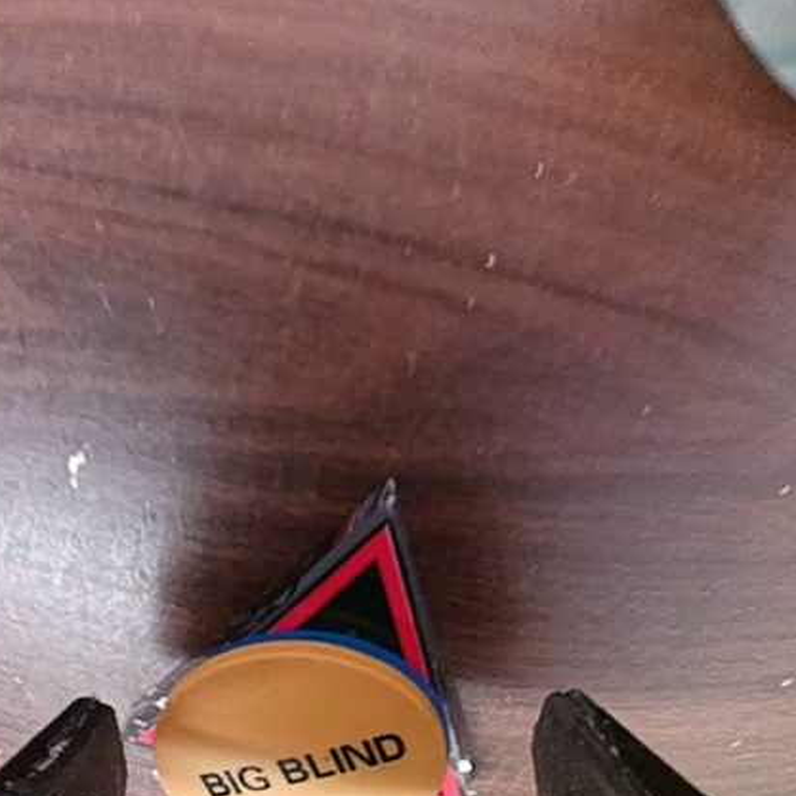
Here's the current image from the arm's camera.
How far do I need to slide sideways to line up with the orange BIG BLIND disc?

Left: 5 millimetres.

